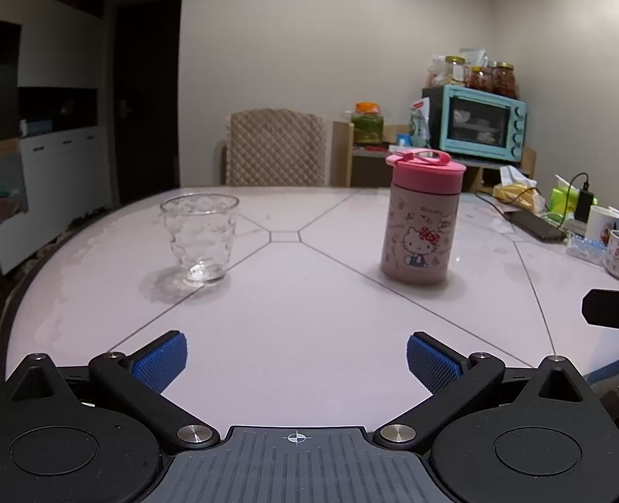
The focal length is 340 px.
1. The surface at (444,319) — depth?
33.3 centimeters
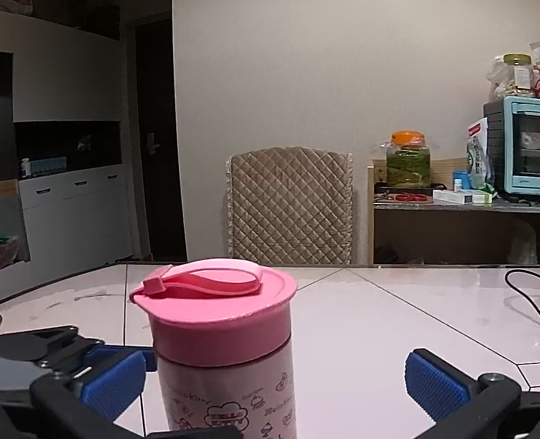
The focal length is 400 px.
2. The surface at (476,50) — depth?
123.2 centimeters
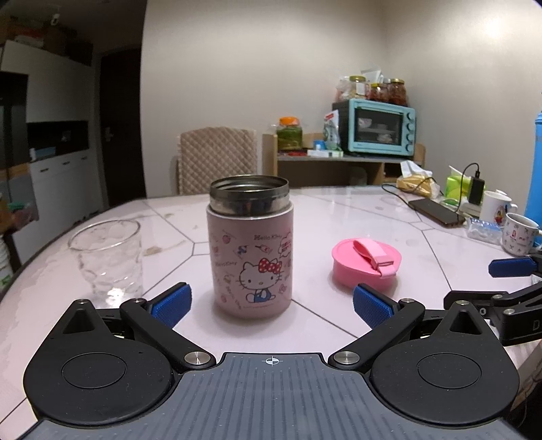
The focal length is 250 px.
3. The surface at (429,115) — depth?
110.9 centimeters
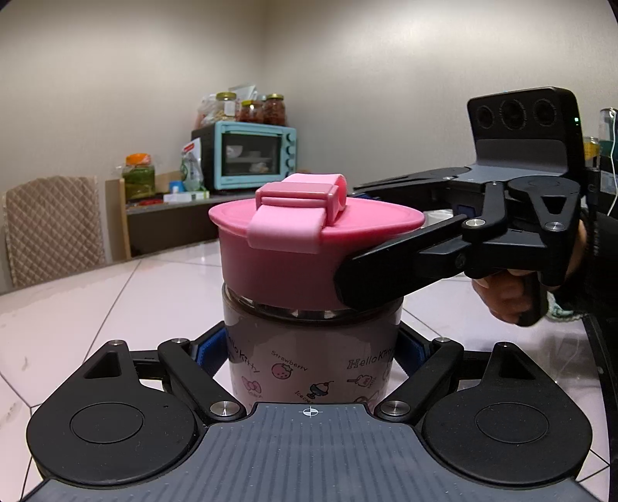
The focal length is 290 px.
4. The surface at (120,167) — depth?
96.4 centimeters
